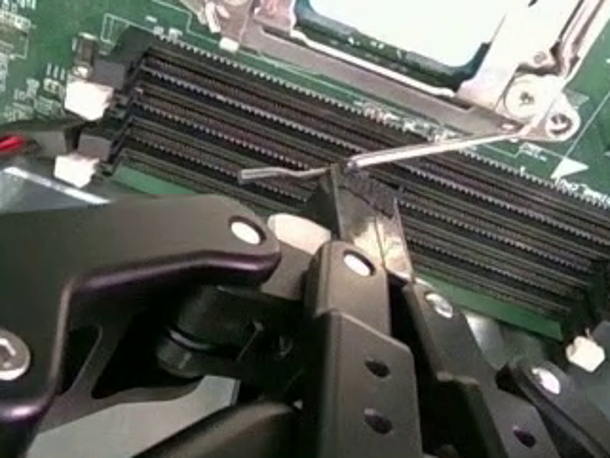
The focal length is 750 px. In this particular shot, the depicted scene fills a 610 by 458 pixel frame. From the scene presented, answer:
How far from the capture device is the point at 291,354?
11.1cm

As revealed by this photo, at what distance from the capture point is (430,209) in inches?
7.82

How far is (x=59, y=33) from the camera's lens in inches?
7.29

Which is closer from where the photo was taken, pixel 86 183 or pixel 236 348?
pixel 236 348

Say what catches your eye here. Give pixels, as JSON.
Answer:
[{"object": "thin wire locking lever", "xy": [439, 151]}]

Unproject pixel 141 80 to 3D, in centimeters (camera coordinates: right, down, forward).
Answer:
(-3.9, -3.6, 18.2)

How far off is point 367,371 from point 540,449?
2.4 cm

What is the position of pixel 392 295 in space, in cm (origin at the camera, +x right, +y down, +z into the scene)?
(1.5, 1.1, 12.9)

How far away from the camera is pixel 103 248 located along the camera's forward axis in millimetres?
94

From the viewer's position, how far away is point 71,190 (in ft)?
0.672

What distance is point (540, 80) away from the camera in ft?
0.561

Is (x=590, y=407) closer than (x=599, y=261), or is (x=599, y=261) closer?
(x=590, y=407)

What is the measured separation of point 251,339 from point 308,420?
32 millimetres

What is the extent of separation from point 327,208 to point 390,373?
0.055m

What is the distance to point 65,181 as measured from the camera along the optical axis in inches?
8.06

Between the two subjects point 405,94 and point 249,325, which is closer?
point 249,325

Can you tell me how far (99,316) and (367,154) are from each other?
0.110 metres

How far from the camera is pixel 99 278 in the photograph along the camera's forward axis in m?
0.089
